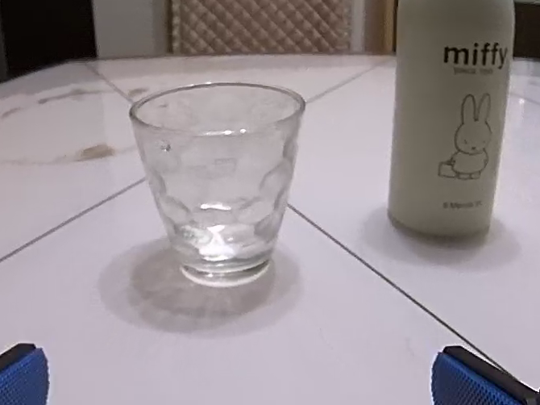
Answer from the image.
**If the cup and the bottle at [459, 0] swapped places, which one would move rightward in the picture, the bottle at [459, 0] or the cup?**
The cup

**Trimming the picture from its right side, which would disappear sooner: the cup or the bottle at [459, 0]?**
The bottle

